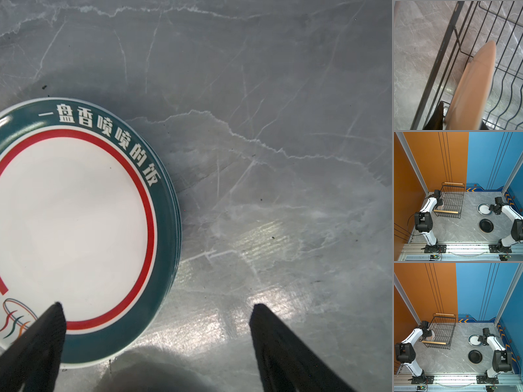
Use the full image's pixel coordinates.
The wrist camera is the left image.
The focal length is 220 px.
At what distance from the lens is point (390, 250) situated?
0.603 ft

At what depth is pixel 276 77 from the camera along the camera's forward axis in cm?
17.5

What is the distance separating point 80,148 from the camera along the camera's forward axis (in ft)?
0.506

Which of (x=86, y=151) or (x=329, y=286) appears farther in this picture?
(x=329, y=286)

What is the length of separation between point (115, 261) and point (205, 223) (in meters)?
0.076

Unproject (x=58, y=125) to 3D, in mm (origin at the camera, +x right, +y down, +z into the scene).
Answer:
(-102, -49, 148)

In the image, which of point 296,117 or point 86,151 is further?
point 296,117

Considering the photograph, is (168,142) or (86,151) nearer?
(86,151)

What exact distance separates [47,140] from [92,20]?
103 mm

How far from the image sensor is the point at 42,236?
6.59 inches

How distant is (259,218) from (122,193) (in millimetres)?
108

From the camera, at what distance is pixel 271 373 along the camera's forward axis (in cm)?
9.0

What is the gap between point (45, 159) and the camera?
0.157m

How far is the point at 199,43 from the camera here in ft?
0.564

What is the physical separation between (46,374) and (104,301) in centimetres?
9.4

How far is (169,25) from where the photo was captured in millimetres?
171

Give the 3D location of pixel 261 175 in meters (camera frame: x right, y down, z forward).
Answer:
(0.048, -0.015, 0.179)
